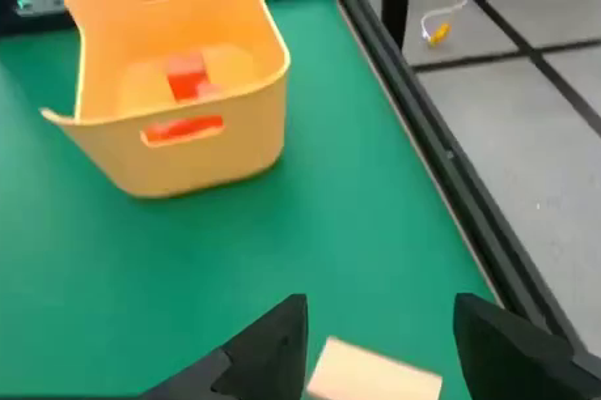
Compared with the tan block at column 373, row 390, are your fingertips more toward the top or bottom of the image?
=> top
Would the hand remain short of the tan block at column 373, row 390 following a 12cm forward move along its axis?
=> nope
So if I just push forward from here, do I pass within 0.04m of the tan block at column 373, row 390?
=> nope
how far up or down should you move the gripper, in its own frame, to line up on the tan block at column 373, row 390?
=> 8.4cm down
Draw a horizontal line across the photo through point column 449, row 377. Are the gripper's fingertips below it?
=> nope
